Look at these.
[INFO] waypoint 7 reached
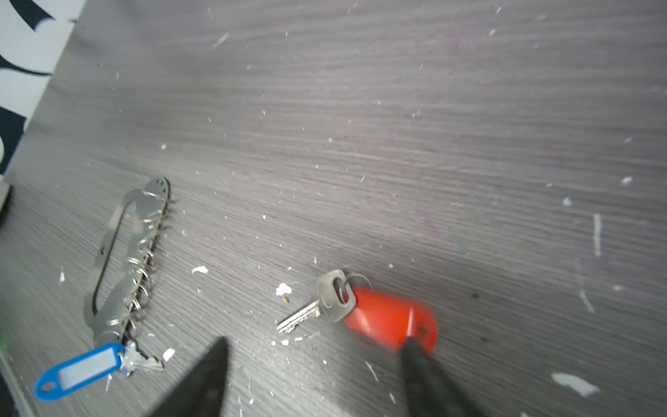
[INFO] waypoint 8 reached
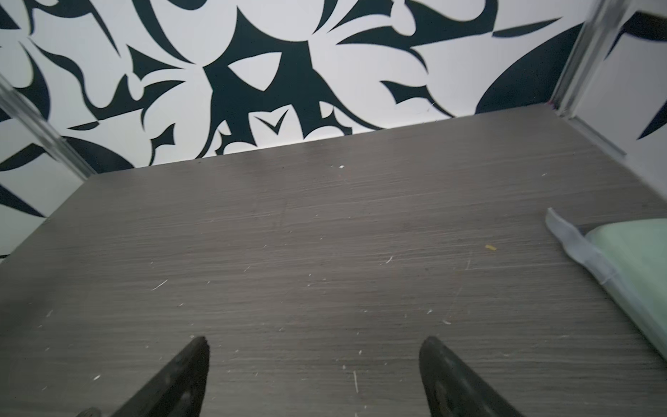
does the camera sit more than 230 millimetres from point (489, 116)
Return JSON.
{"estimate": true}

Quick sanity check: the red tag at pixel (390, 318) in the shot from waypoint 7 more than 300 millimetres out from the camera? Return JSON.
{"estimate": false}

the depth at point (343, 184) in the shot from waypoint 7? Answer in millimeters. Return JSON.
{"estimate_mm": 156}

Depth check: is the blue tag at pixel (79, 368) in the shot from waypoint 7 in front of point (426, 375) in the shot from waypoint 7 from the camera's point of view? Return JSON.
{"estimate": false}

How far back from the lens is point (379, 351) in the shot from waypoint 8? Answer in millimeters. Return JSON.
{"estimate_mm": 254}

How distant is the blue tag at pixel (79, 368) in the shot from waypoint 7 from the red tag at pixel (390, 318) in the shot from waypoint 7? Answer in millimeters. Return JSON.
{"estimate_mm": 227}

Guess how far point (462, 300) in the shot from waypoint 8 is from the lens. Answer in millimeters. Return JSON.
{"estimate_mm": 277}

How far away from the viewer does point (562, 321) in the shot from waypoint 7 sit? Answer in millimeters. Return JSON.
{"estimate_mm": 108}

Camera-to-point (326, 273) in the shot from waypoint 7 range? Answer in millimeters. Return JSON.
{"estimate_mm": 145}

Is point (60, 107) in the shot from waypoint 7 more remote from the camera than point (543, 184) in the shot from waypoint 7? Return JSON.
{"estimate": true}

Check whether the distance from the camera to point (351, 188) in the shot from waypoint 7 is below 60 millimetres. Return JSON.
{"estimate": false}

